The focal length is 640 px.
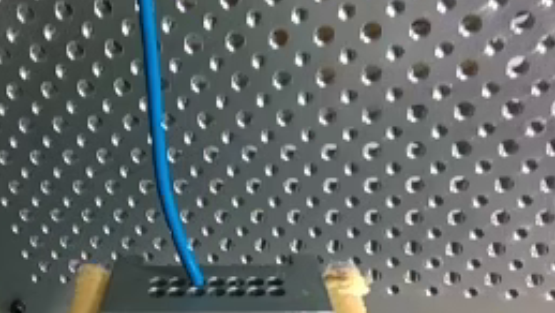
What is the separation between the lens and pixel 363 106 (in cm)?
30.8

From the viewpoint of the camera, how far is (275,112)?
0.315 metres

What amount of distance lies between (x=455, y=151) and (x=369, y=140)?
4.0 cm

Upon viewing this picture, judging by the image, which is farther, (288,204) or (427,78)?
(288,204)

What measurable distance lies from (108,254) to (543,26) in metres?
0.253

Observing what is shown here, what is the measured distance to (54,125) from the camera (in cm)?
33.5

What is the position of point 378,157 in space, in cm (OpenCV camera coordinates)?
(4.9, 0.1, 32.1)

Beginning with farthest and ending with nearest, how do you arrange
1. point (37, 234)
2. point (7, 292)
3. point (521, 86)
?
point (7, 292) → point (37, 234) → point (521, 86)

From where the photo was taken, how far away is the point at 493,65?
11.44 inches

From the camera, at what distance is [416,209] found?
1.092 ft

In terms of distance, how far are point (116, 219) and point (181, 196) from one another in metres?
0.045

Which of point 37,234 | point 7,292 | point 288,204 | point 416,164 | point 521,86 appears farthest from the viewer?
point 7,292

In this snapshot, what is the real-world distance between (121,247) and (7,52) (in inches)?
4.99

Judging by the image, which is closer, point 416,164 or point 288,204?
point 416,164

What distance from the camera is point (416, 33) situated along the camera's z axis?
292mm

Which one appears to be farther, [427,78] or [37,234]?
[37,234]

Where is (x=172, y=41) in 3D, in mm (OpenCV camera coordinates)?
(-49, -54, 302)

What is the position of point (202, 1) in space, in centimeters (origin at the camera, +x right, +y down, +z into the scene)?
(-3.4, -6.9, 29.0)

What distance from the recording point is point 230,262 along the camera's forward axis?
1.202ft

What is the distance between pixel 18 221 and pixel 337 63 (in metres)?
0.211

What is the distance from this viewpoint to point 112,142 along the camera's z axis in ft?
1.097

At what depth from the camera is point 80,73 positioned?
0.315m
